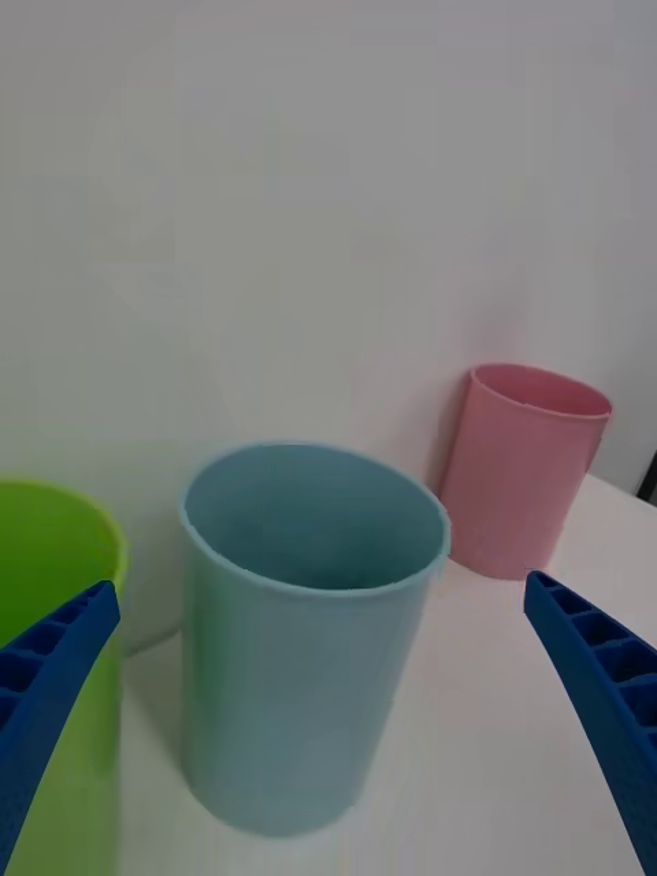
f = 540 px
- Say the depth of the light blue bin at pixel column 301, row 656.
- 28cm
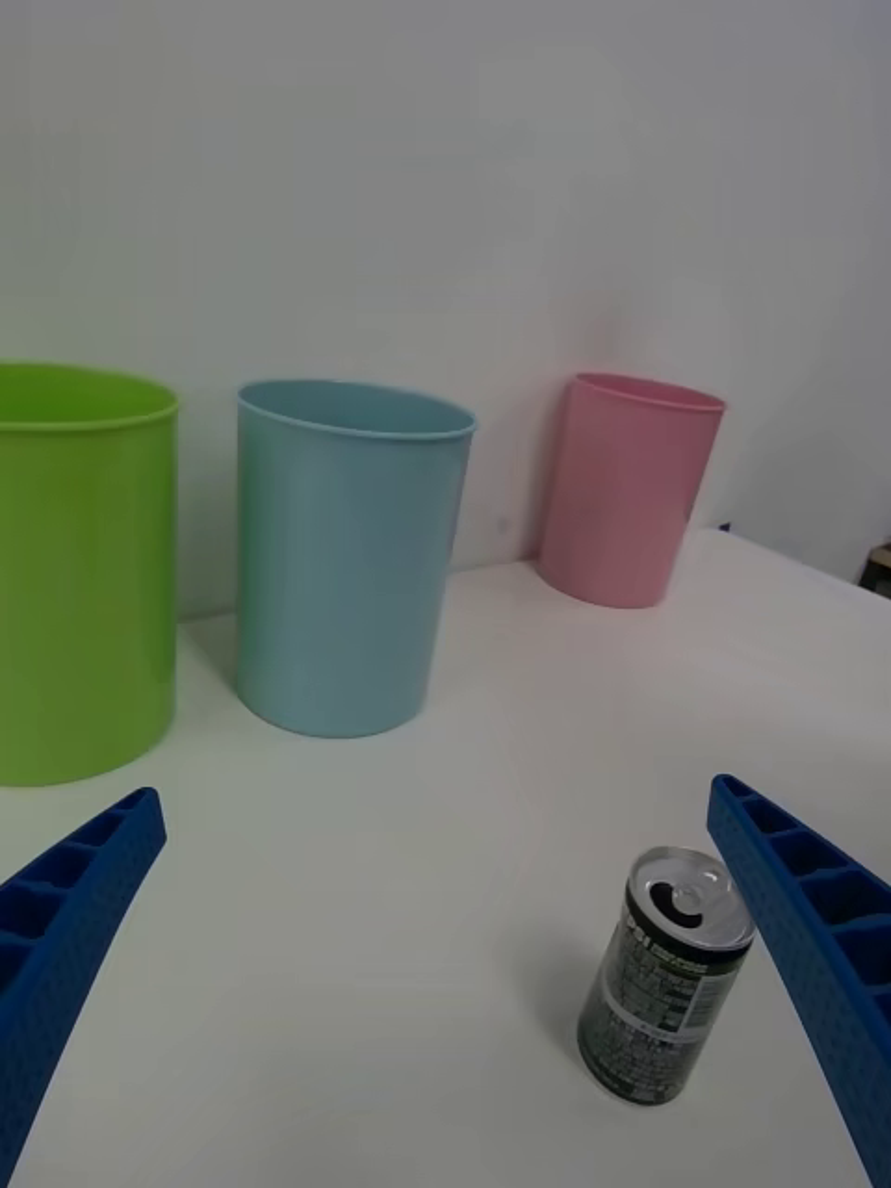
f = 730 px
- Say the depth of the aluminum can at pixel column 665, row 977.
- 28cm
